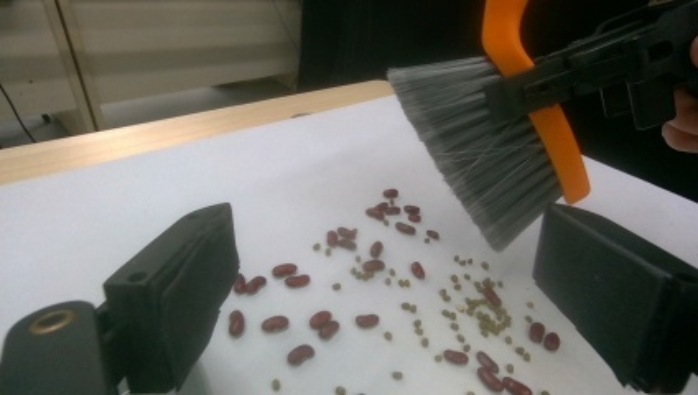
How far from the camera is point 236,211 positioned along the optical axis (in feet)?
0.974

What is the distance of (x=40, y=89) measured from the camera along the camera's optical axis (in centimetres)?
109.8

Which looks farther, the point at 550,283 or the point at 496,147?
the point at 496,147

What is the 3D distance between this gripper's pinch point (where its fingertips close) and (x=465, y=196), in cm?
12.9

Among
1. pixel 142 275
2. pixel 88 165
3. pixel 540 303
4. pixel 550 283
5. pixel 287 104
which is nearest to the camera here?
pixel 142 275

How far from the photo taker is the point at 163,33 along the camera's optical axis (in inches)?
50.03

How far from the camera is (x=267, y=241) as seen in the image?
275 mm

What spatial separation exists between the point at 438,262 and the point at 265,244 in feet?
0.445

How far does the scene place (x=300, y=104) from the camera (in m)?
0.534

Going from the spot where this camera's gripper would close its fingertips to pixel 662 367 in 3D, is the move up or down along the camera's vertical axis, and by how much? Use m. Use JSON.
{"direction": "down", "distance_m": 0.022}

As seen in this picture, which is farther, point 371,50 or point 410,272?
point 371,50

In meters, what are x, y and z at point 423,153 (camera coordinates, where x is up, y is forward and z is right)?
(0.052, 0.427, 0.089)

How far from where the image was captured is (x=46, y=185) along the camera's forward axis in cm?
28.7

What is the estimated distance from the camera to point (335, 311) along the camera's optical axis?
233 millimetres

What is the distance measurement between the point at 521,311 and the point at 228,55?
1.513m

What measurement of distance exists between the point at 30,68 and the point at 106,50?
0.214 metres

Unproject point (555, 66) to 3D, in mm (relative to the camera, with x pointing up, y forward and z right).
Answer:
(68, 185, 107)

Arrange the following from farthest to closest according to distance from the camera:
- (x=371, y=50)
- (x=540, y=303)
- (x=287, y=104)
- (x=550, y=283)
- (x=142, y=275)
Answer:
1. (x=371, y=50)
2. (x=287, y=104)
3. (x=540, y=303)
4. (x=550, y=283)
5. (x=142, y=275)

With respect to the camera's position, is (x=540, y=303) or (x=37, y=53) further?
(x=37, y=53)

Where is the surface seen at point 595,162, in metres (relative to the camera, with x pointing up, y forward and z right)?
(0.048, 0.474, 0.328)

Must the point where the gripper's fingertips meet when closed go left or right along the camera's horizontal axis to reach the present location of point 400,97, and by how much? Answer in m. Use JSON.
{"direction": "right", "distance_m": 0.022}

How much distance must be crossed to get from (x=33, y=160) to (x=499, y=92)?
0.411 m

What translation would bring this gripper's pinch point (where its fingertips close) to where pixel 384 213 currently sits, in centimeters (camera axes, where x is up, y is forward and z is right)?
(-0.6, 20.2, 2.1)

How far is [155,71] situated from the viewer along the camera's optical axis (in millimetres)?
1322

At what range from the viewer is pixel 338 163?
380 millimetres

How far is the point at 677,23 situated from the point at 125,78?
1.495 meters

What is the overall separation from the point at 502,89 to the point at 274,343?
19.4 cm
